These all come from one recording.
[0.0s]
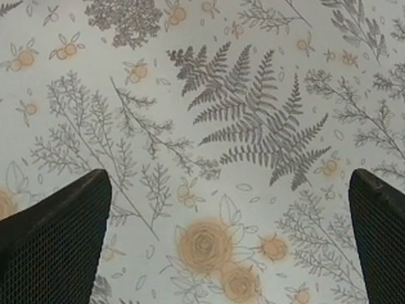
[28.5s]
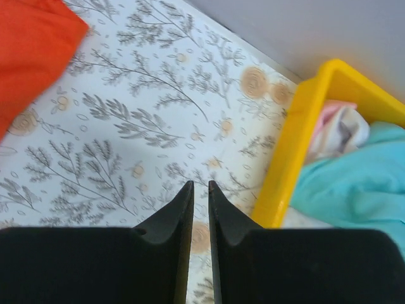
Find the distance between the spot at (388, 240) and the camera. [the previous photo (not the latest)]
It's 4.4 inches away.

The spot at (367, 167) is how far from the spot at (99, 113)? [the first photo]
~8.9 inches

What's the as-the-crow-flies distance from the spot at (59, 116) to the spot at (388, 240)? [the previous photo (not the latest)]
Roughly 13.6 inches.

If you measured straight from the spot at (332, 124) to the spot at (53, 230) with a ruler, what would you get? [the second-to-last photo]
approx 13.7 inches

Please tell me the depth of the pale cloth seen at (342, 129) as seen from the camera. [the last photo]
Somewhere near 12.2 inches.

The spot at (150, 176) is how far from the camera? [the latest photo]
I'd say 10.8 inches.

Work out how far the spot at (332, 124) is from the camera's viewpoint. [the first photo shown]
It's roughly 16.6 inches from the lens.

